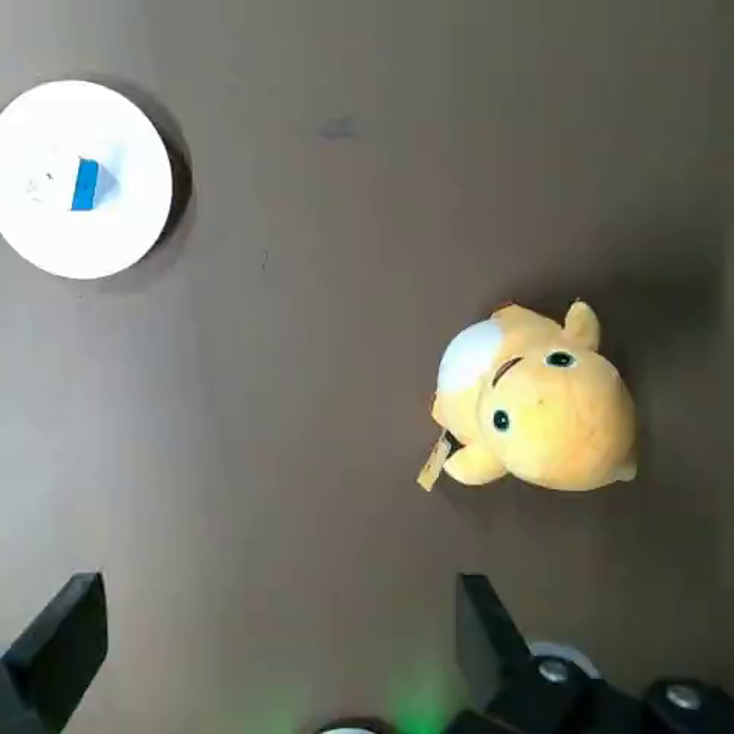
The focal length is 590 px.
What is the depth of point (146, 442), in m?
0.64
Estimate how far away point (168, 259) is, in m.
0.60
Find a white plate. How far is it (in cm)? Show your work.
Position in the image: (42, 230)
Edge pixels: (3, 109), (160, 246)
Size in pixels = √((160 − 3)² + (246 − 109)²) = 208 px
True size ≈ 19.2 cm
Depth = focal length × true size ÷ size in pixels = 590 × 19.2 ÷ 208 = 54.5 cm
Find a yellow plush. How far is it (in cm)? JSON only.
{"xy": [539, 404], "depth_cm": 40.8}
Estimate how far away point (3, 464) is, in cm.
64.4
